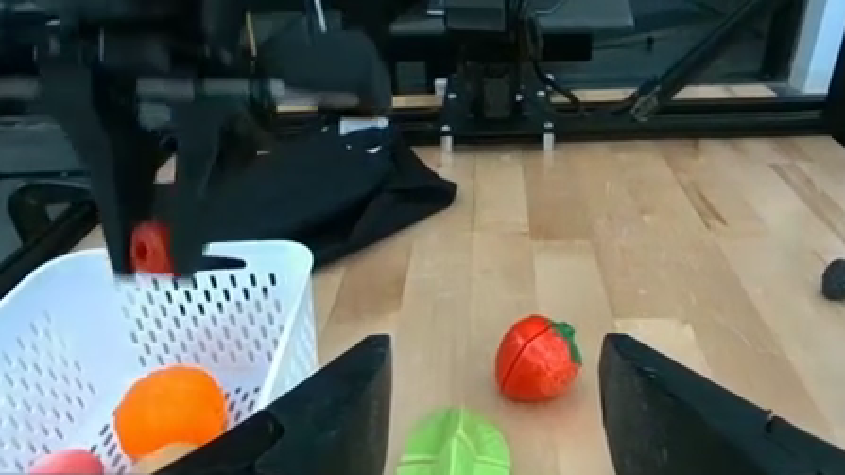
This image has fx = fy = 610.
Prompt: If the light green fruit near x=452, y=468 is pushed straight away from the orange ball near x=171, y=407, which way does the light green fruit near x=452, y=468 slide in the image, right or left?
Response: Right.

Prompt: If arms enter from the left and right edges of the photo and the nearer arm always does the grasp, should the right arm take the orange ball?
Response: No.

